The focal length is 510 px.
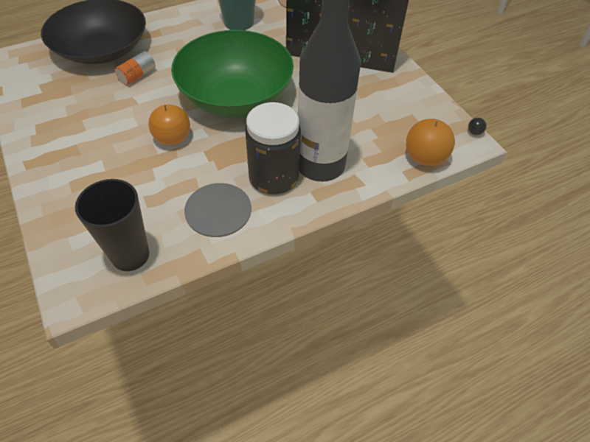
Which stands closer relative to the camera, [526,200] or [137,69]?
[137,69]

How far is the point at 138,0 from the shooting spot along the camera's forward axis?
229.5 cm

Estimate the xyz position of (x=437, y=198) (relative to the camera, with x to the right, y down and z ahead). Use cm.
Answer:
(46.3, -7.3, 165.1)

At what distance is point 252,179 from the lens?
0.73 meters

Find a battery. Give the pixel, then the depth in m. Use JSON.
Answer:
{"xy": [135, 68], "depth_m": 0.860}

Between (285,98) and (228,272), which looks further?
(285,98)

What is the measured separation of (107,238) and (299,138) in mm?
271

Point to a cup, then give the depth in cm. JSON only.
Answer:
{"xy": [121, 233], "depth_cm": 58.3}

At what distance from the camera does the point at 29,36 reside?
6.948ft

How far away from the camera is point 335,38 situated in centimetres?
58.2

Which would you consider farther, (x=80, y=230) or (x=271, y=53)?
(x=271, y=53)

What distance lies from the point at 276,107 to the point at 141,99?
0.975 feet

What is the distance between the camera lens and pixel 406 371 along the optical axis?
4.296 feet

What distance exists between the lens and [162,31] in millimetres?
970

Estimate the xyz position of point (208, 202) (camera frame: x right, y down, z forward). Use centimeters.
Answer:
(-12.3, -2.6, 72.3)

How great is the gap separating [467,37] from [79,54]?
5.788 feet

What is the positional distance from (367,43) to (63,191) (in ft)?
1.80

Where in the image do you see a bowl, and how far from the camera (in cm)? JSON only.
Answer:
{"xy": [232, 71], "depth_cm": 89.1}

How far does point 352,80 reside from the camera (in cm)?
62.1

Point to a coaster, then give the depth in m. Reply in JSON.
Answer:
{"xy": [217, 210], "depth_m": 0.715}

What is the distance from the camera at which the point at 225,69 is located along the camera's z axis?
35.02 inches
